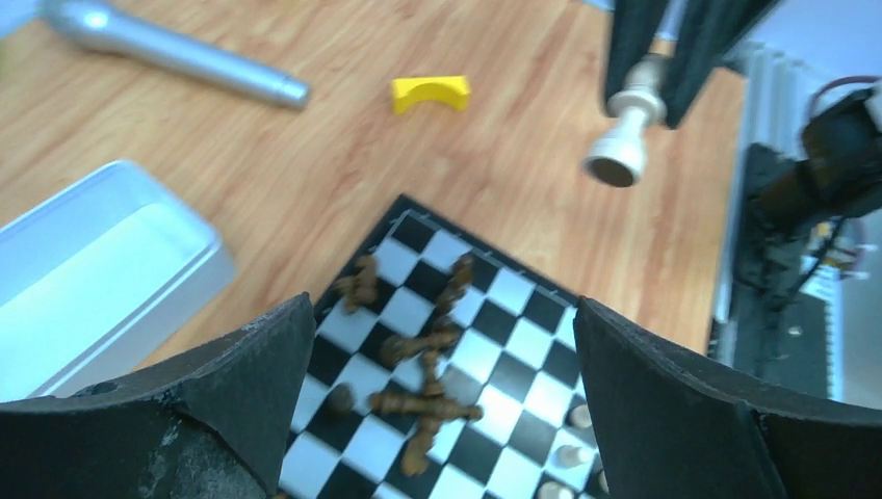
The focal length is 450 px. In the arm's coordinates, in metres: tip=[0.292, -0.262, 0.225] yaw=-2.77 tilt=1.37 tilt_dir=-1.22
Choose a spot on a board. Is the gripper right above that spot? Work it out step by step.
Board: pixel (510, 371)
Spot straight below the gripper: (410, 400)
Offset right in the picture ≈ 0.077 m
Offset up in the picture ≈ 0.027 m
Picture right, in the arm's axes = (cos(yaw), sin(yaw)) = (cos(-2.77), sin(-2.77)) = (-0.932, -0.363)
Picture up, in the arm's axes = (-sin(yaw), cos(yaw)) = (0.363, -0.932)
Move = offset right × picture right + offset up × picture up = 0.077 × (-0.932, -0.363) + 0.027 × (0.363, -0.932) = (-0.062, -0.053) m
Goal = tip + move = (0.292, -0.262) + (-0.062, -0.053) = (0.230, -0.315) m
Distance to move = √((-0.062)² + (-0.053)²) = 0.082 m
Lined up (within 0.02 m)? 0.082 ≥ 0.02, so no
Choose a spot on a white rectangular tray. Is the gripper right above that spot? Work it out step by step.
White rectangular tray: pixel (118, 262)
Spot straight below the gripper: (410, 400)
Offset right in the picture ≈ -0.228 m
Offset up in the picture ≈ 0.096 m
Picture right, in the arm's axes = (cos(yaw), sin(yaw)) = (cos(-2.77), sin(-2.77)) = (-0.932, -0.363)
Picture up, in the arm's axes = (-sin(yaw), cos(yaw)) = (0.363, -0.932)
Move = offset right × picture right + offset up × picture up = -0.228 × (-0.932, -0.363) + 0.096 × (0.363, -0.932) = (0.247, -0.007) m
Goal = tip + move = (0.292, -0.262) + (0.247, -0.007) = (0.539, -0.269) m
Distance to move = √(0.247² + (-0.007)²) = 0.247 m
Lined up (within 0.02 m)? 0.247 ≥ 0.02, so no
